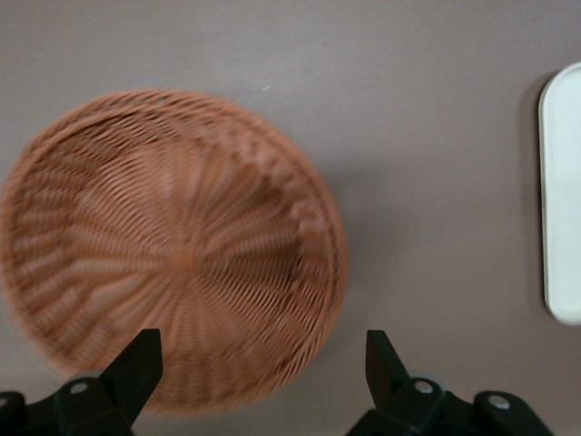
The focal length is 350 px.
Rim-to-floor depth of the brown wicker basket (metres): 0.045
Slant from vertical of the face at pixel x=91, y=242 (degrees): 89
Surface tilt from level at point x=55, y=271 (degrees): 51
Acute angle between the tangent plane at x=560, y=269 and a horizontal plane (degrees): 5
